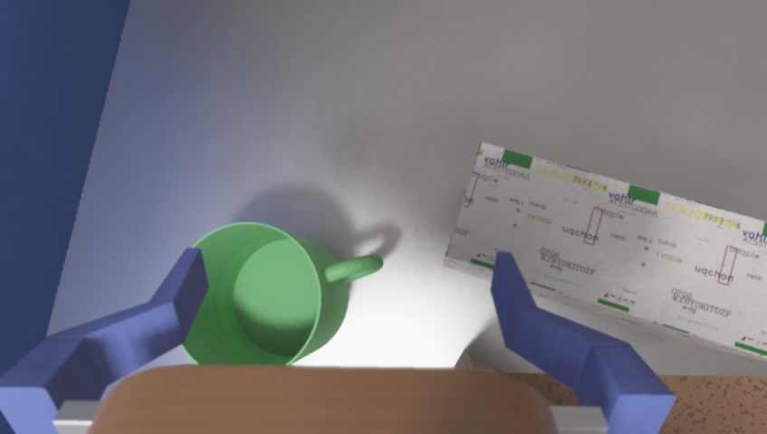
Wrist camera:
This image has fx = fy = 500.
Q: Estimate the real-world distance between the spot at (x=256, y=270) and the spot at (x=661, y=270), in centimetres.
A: 27.5
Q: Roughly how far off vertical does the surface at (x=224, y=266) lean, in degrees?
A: 0
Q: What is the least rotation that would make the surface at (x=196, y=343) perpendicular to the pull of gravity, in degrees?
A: 90
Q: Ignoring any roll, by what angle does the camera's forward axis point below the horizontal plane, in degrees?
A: 80
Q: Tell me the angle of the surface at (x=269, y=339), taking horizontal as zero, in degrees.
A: 0
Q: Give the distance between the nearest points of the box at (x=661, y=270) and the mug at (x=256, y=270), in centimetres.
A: 3.9
